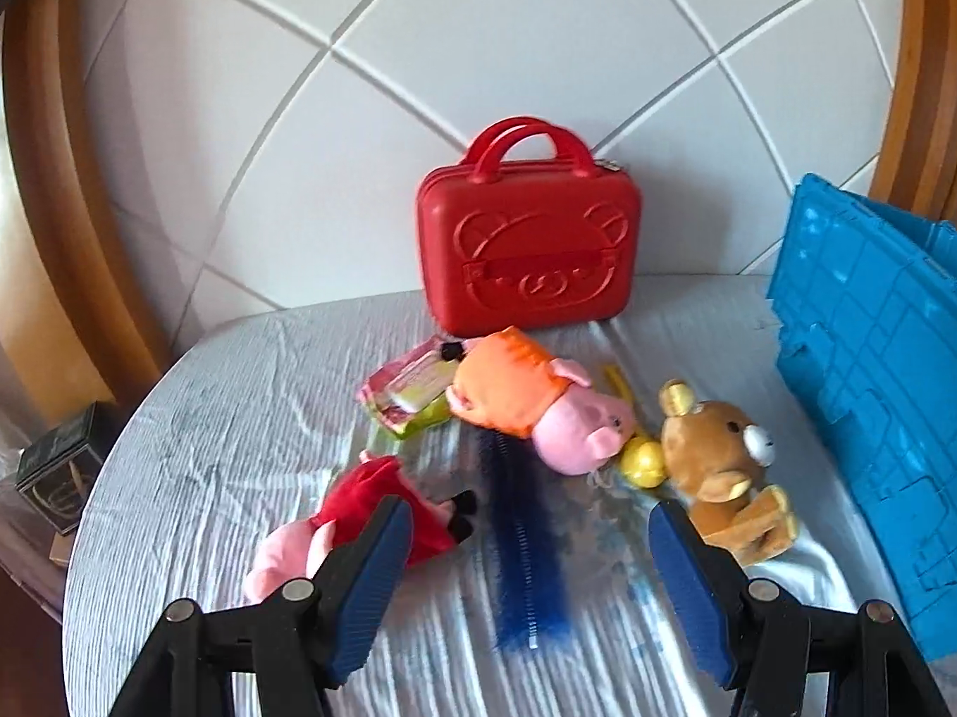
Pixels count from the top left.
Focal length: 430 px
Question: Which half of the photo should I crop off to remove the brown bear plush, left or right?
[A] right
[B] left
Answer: A

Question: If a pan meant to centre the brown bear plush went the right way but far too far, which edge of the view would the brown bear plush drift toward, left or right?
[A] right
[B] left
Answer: B

